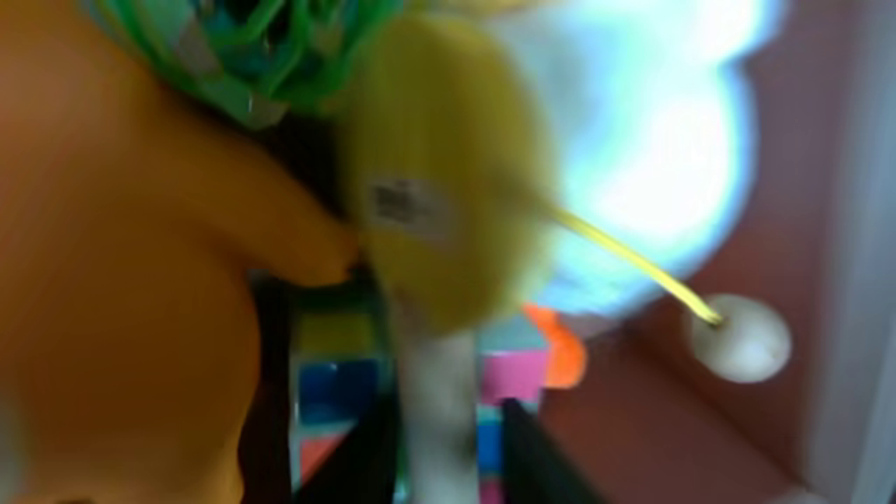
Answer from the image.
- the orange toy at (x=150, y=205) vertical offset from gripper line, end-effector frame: 4.5 cm up
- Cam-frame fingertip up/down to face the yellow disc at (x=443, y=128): up
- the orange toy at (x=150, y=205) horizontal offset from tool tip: 5.1 cm left
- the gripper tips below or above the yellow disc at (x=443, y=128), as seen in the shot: below
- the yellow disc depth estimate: 7.4 cm
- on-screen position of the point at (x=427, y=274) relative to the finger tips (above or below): above
